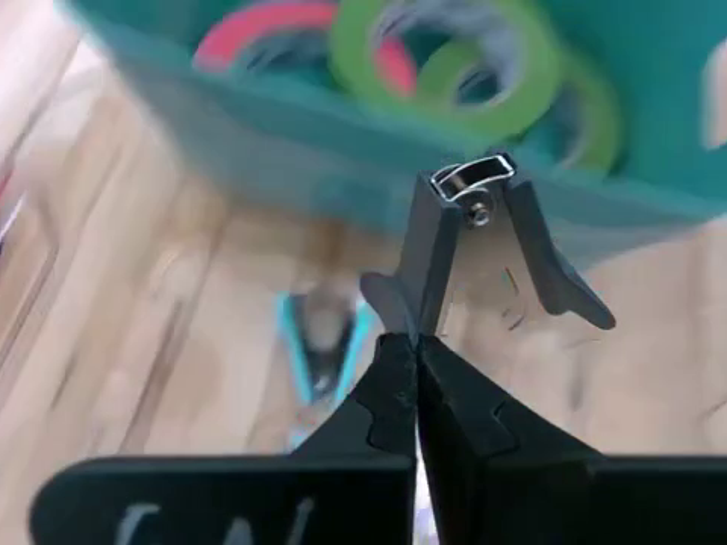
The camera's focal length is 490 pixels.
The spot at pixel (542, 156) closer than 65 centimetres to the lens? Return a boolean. True
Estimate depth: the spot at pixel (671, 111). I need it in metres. 0.246 metres
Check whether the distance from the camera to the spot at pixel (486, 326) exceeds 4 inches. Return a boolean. True
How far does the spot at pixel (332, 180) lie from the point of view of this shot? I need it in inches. 8.1 inches
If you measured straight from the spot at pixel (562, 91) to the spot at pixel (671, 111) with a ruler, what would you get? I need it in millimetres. 60 millimetres
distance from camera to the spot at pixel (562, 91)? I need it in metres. 0.283 metres
